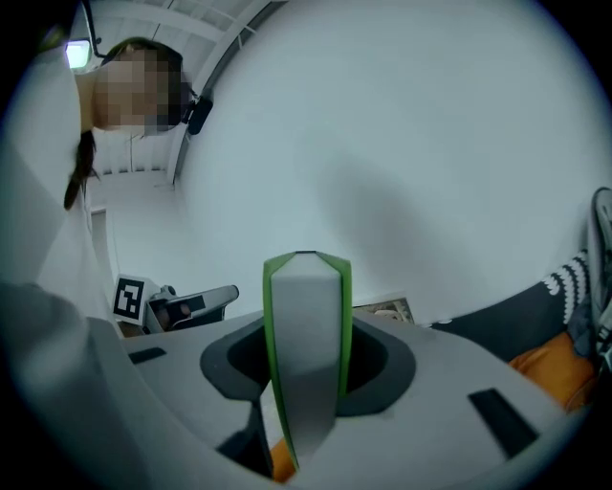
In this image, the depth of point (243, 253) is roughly 34.5 inches.
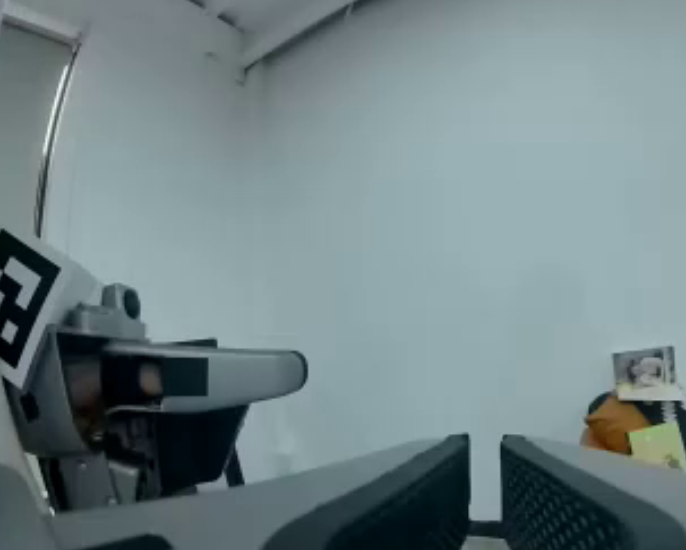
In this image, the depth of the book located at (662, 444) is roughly 23.5 inches.
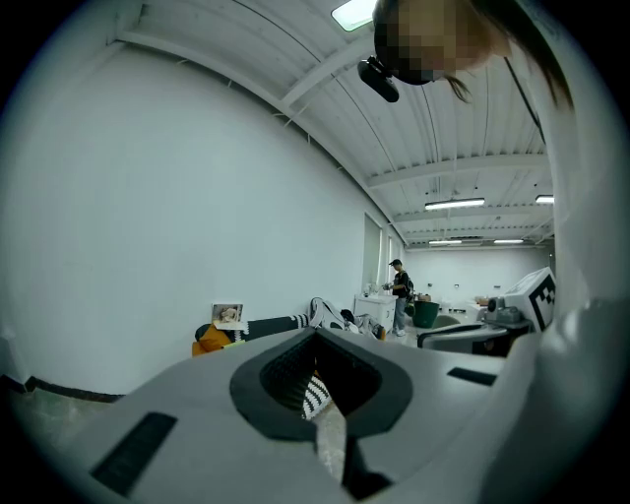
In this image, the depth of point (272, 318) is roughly 47.4 inches.
